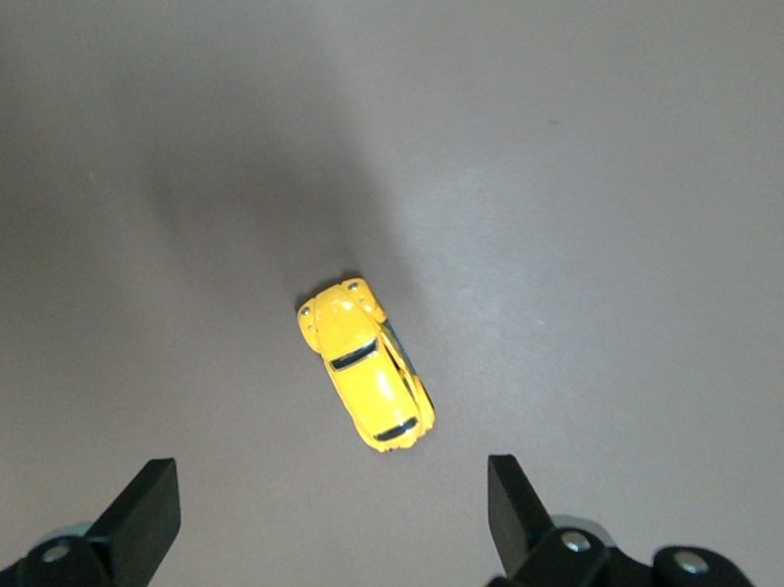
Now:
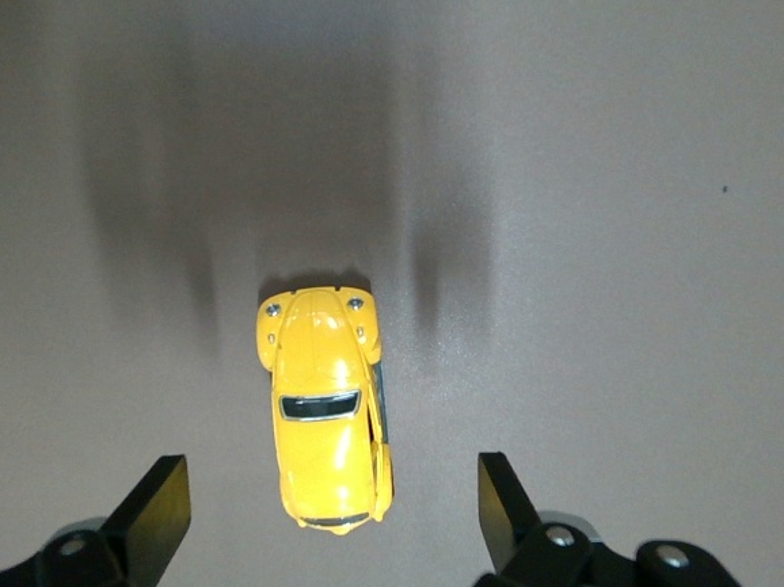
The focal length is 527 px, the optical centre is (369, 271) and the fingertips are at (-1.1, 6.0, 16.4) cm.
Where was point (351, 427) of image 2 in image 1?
[378, 360]
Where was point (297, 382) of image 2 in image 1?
[336, 348]
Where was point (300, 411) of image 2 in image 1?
[344, 363]
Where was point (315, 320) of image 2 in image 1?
[333, 307]
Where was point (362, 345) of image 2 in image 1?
[369, 311]
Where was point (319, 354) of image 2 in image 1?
[343, 326]
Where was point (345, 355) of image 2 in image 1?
[359, 320]
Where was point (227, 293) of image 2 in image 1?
[274, 316]
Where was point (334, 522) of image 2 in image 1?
[398, 431]
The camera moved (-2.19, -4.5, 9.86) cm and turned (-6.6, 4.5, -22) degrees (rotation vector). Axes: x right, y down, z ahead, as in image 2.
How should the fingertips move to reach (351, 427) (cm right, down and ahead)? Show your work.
Match in image 1: (378, 360)
Lens distortion: small
Corrected for the turn = (378, 360) rotated by (6.6, -4.5, 22) degrees = (315, 289)
Parallax in y = 289 - 427 = -138 px
Pixels from centre = 289 - 271 = 18 px
Depth = (focal length * move down - pixels from centre * move ahead) / parallax = (527 * (-4.5) - 18 * 9.86) / (-138) = (-2371.5 - 177.48) / (-138) = -2548.98 / (-138) = 18.5 cm
Right of the camera = (x - centre x) * depth / focal length = (351 - 369) * 18.5 / 527 = -0.6 cm
Down from the camera = (y - centre y) * depth / focal length = (427 - 271) * 18.5 / 527 = 5.5 cm
From the fingertips = (right, down, depth) - fingertips = (-0.6, 5.5, 18.5) - (-1.1, 6.0, 16.4) = (0.5, -0.5, 2.1) cm
Would the fingertips close on that exact spot? no
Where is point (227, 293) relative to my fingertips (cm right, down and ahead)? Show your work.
Match in image 1: (274, 316)
Lens distortion: small
Corrected for the turn = (274, 316) rotated by (6.6, -4.5, 22) degrees = (233, 209)
Parallax in y = 209 - 293 = -84 px
Pixels from centre = 209 - 271 = -62 px
Depth = (focal length * move down - pixels from centre * move ahead) / parallax = (527 * (-4.5) - (-62) * 9.86) / (-84) = (-2371.5 - (-611.32)) / (-84) = -1760.18 / (-84) = 21.0 cm
Right of the camera = (x - centre x) * depth / focal length = (227 - 369) * 21.0 / 527 = -5.7 cm
Down from the camera = (y - centre y) * depth / focal length = (293 - 271) * 21.0 / 527 = 0.9 cm
From the fingertips = (right, down, depth) - fingertips = (-5.7, 0.9, 21.0) - (-1.1, 6.0, 16.4) = (-4.6, -5.1, 4.6) cm
Would the fingertips close on that exact spot? no
